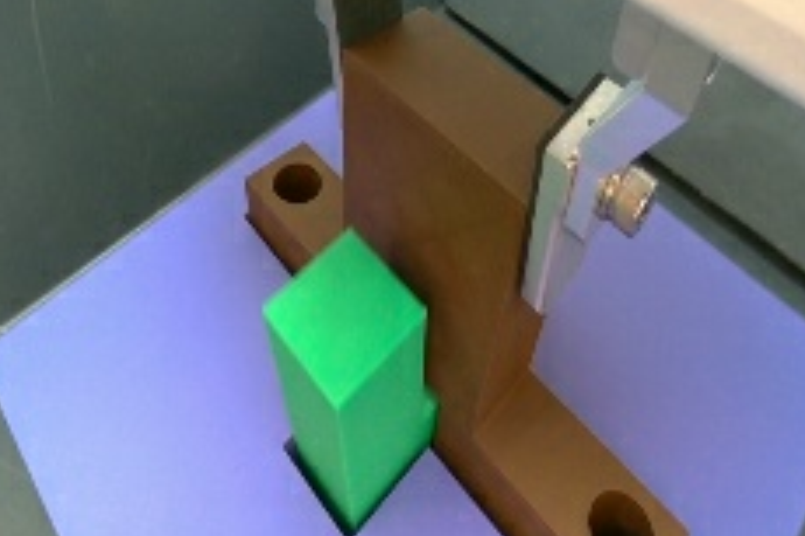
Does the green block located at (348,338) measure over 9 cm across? no
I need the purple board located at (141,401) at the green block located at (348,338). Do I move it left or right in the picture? right
